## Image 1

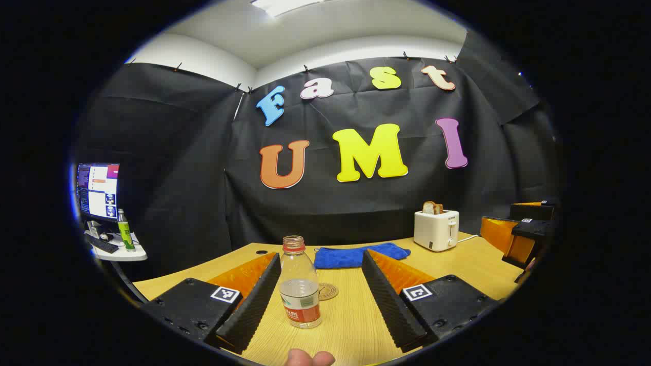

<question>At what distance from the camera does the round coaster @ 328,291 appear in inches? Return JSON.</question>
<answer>{"value_in": 11.1}</answer>
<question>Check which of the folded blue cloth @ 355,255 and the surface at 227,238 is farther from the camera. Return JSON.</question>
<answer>{"value": "surface at 227,238"}</answer>
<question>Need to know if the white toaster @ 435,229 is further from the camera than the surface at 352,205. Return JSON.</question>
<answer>{"value": false}</answer>
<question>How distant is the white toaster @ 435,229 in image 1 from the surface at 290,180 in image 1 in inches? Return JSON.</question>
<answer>{"value_in": 24.9}</answer>
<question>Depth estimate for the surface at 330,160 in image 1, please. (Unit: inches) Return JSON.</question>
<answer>{"value_in": 28.2}</answer>
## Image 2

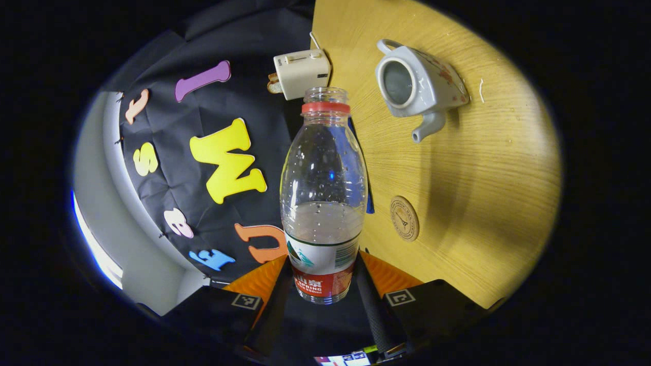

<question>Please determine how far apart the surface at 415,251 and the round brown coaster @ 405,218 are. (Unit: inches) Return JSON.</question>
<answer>{"value_in": 3.5}</answer>
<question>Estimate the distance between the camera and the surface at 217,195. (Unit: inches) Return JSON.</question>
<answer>{"value_in": 22.8}</answer>
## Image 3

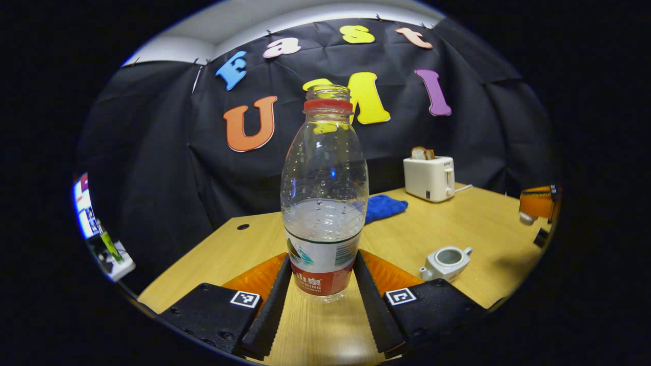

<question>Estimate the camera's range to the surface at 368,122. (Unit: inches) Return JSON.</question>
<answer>{"value_in": 22.2}</answer>
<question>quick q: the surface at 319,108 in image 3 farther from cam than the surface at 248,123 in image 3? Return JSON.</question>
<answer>{"value": false}</answer>
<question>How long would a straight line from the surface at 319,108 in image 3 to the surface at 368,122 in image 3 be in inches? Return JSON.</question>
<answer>{"value_in": 21.5}</answer>
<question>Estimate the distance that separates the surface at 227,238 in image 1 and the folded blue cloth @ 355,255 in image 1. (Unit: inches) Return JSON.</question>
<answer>{"value_in": 25.1}</answer>
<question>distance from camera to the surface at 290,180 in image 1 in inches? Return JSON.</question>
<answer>{"value_in": 28.9}</answer>
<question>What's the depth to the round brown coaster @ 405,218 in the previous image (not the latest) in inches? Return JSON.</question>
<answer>{"value_in": 11.8}</answer>
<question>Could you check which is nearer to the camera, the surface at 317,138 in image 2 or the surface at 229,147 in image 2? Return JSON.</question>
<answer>{"value": "surface at 317,138 in image 2"}</answer>
